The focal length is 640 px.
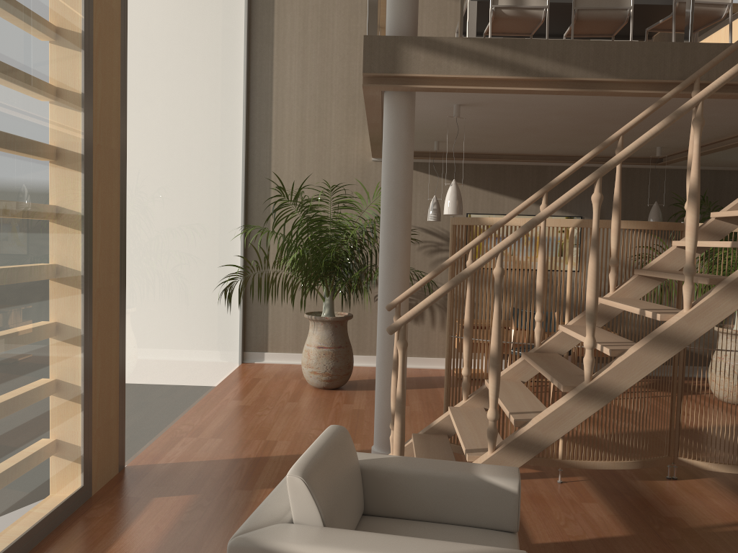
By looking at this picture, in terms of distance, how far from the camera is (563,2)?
5.00 metres

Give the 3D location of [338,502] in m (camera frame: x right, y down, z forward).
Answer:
(-0.11, 0.78, 2.20)

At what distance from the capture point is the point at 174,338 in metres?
4.97

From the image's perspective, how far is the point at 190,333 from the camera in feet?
17.7

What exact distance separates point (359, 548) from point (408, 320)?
3.82 ft

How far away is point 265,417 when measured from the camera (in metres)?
5.23

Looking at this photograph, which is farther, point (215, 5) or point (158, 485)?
point (215, 5)

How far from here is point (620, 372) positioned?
2831 millimetres

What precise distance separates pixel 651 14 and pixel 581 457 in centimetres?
361

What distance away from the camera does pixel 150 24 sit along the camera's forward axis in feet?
14.1

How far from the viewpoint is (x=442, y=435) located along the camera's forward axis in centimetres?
378

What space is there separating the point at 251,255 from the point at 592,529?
5.03 metres

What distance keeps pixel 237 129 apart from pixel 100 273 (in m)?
3.63

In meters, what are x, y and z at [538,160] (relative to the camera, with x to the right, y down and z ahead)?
(1.91, -1.31, 7.20)

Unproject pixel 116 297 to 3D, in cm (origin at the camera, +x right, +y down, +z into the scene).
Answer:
(-151, 12, 383)

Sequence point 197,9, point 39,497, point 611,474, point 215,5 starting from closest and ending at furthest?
point 39,497 → point 611,474 → point 197,9 → point 215,5

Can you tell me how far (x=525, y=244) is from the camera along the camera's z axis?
732 centimetres

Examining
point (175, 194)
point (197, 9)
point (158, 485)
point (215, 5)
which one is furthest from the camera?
point (215, 5)

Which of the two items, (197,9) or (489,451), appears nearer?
(489,451)

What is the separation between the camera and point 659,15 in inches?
208

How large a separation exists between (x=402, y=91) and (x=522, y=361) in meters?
1.79

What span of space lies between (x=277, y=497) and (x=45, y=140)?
1997mm

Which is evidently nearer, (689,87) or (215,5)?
(689,87)
